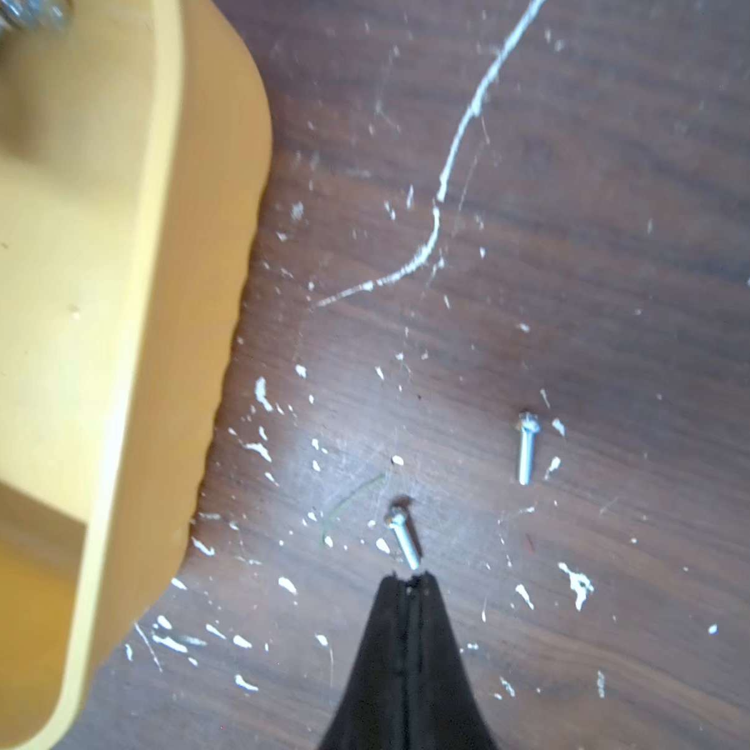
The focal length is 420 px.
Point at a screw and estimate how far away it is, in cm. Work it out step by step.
Location: (530, 425)
Opposite edges: (527, 411), (530, 480)
Apparent size = √((530 - 527)² + (480 - 411)²) = 69 px
Real size ≈ 2.4 cm
Distance = focal length · real size / apparent size = 420 · 2.4 / 69 = 14.6 cm
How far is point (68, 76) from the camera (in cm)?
15.6
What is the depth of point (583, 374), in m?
0.145
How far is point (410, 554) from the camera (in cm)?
16.3
